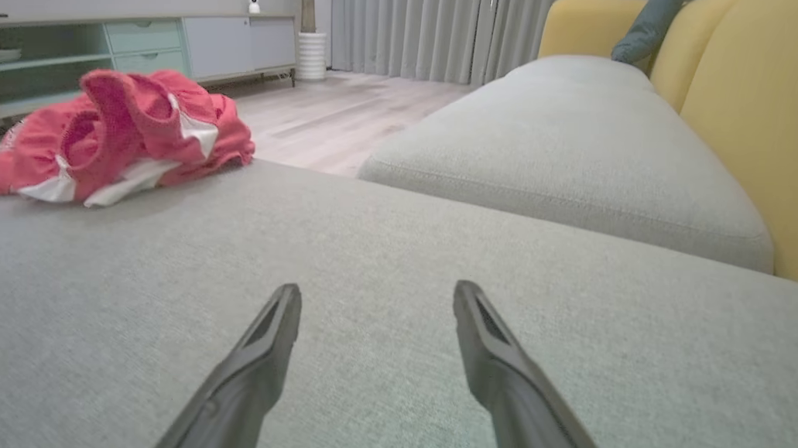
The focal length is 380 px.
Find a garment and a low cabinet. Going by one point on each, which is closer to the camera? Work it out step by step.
Garment: at (115, 135), depth: about 31.1 cm
Low cabinet: at (108, 47), depth: about 181.0 cm
Comparison: 31.1 < 181.0
Answer: garment
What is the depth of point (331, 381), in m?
0.168
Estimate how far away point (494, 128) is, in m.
0.622
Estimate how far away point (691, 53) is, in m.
1.191
